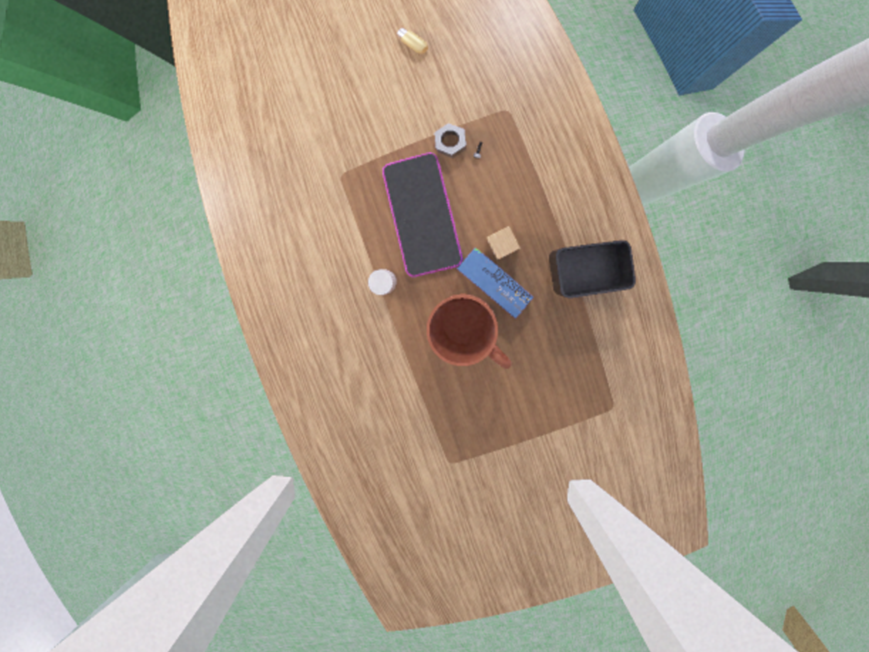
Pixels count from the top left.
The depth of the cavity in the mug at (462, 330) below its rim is 9 cm.
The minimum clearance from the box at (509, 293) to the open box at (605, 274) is 3 cm.
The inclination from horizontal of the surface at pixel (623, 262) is 87 deg.
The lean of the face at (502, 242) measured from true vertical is 90 deg.
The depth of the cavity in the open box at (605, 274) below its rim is 5 cm.
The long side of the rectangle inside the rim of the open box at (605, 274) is 9 cm.
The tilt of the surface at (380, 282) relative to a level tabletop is 0 deg.
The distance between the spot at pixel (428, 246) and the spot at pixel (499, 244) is 9 cm.
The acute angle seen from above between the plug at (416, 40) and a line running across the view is 45 deg.
